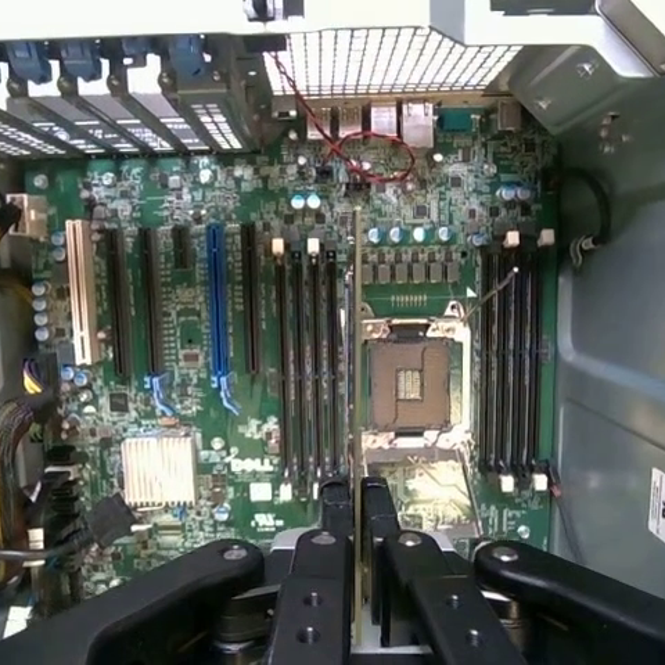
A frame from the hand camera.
**Question:** depth of the processor chip at (409, 370)
**Answer:** 33.9 cm.

**Question:** How wide should I open the fingers to get around the processor chip at (409, 370)?
**Answer:** 4.9 cm.

